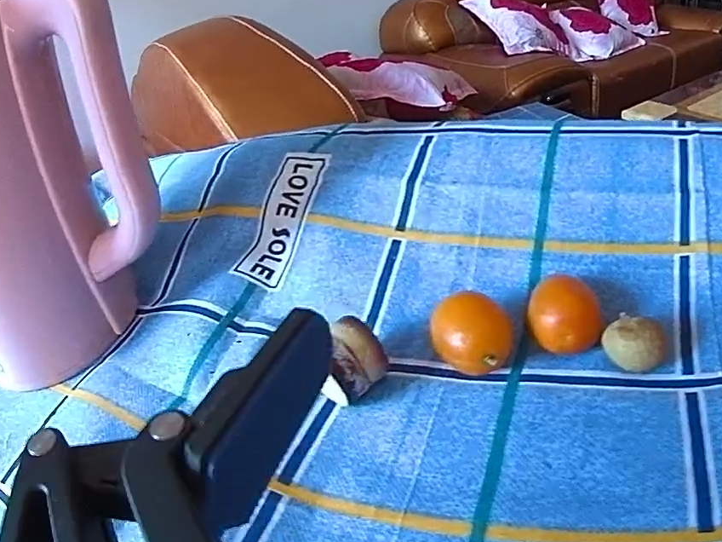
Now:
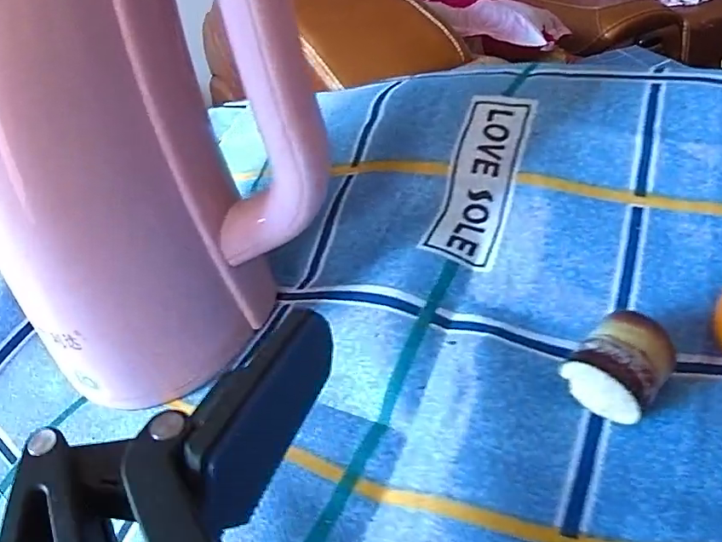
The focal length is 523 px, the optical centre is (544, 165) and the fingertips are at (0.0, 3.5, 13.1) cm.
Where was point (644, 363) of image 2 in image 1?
[347, 355]
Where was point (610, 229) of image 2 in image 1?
[370, 258]
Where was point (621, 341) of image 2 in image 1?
[336, 338]
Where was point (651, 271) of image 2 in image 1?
[400, 292]
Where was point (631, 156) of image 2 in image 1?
[396, 198]
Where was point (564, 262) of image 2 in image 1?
[331, 284]
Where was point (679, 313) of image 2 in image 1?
[419, 326]
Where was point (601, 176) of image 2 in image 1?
[371, 215]
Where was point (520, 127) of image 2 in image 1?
[315, 177]
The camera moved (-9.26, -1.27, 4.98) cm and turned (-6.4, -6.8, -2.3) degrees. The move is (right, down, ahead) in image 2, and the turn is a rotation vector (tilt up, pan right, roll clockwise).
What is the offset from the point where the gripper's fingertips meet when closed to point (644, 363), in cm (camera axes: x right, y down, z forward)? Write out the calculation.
In image 1: (347, 355)
Lens distortion: too large to triangulate
Estimated depth ≈ 16.0 cm
Right of the camera ≈ 3.3 cm
Down from the camera ≈ 6.5 cm
From the fingertips = (right, down, depth) − fingertips = (3.3, 6.5, 16.0) − (0.0, 3.5, 13.1) = (3.3, 3.0, 2.9) cm
Between the fingers? no
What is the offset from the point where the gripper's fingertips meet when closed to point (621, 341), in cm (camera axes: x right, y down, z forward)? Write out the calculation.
In image 1: (336, 338)
Lens distortion: too large to triangulate
Estimated depth ≈ 16.6 cm
Right of the camera ≈ 2.6 cm
Down from the camera ≈ 5.9 cm
From the fingertips = (right, down, depth) − fingertips = (2.6, 5.9, 16.6) − (0.0, 3.5, 13.1) = (2.6, 2.4, 3.5) cm
Between the fingers? no
